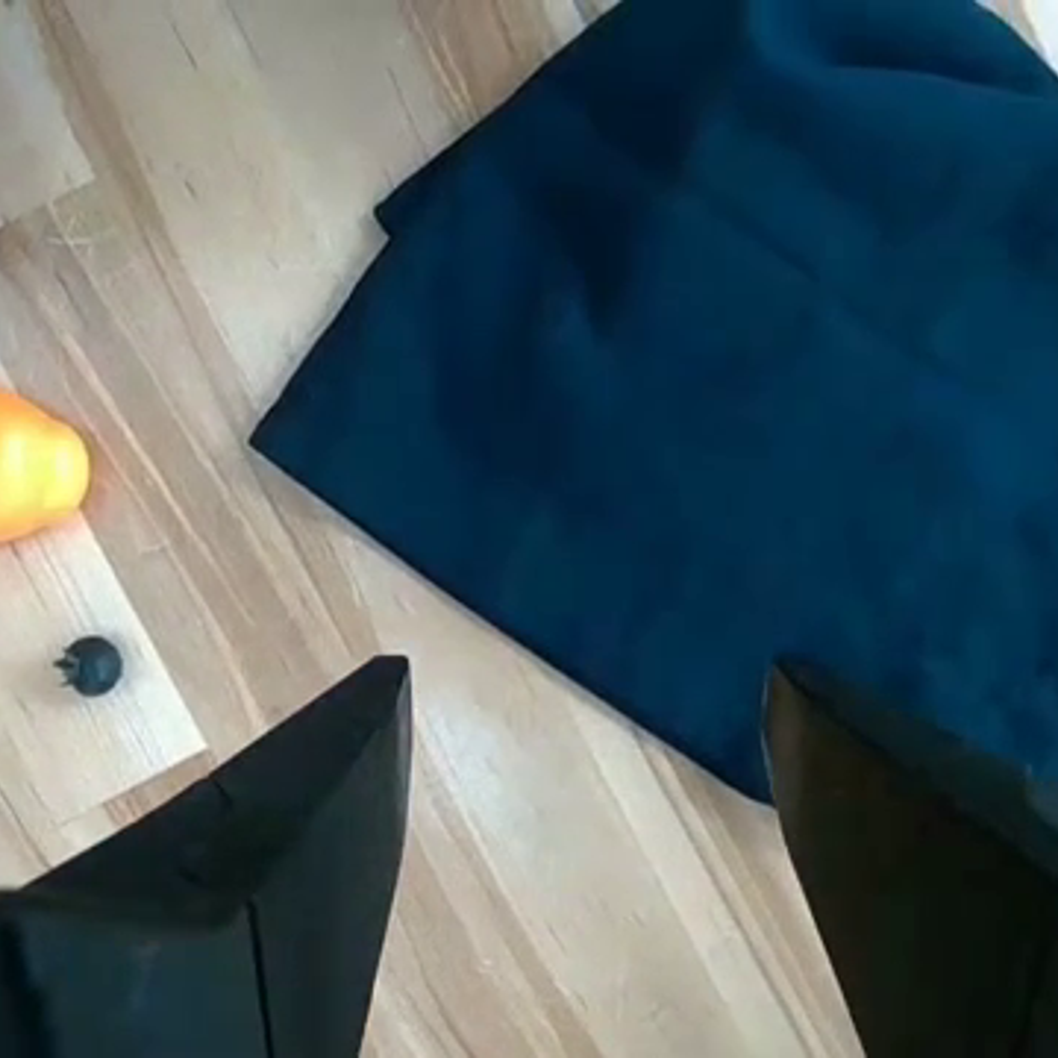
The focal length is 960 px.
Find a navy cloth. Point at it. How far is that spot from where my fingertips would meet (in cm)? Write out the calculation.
Where the fingertips would meet: at (602, 695), depth ~ 10.9 cm
Navy cloth: at (841, 383), depth ~ 24.5 cm
Forward = object depth - fingertip depth = 24.5 - 10.9 = 13.6 cm
Right of the fingertips ~ 7.5 cm
Down from the fingertips ~ -5.7 cm
Straight-line distance = sqrt(forward**2 + right**2 + down**2) = sqrt(13.6**2 + 7.5**2 + (-5.7)**2) = 16.5 cm
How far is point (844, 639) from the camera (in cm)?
25.2
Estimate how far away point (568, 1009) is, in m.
0.26
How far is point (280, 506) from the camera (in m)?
0.25
